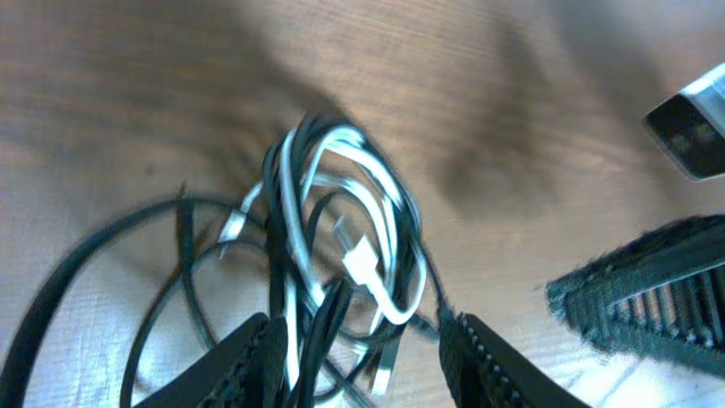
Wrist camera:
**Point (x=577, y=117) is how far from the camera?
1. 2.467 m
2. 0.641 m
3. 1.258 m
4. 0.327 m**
4

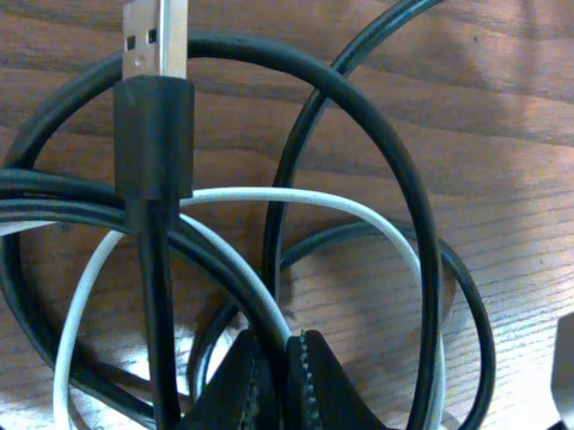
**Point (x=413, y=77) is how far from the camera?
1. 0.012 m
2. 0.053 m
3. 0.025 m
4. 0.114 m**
4

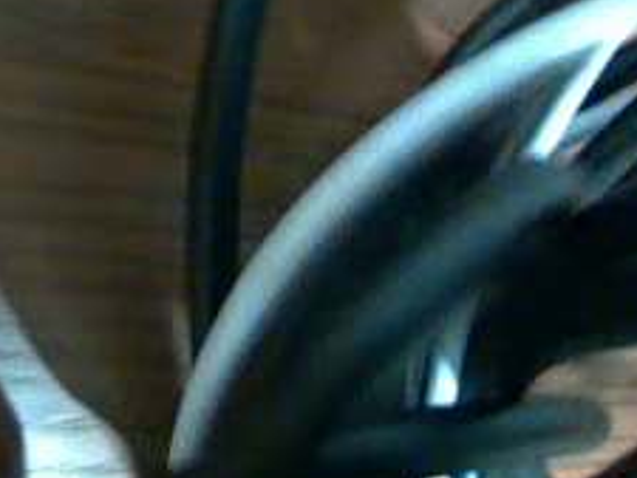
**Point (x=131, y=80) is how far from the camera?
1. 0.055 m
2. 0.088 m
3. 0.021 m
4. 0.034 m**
2

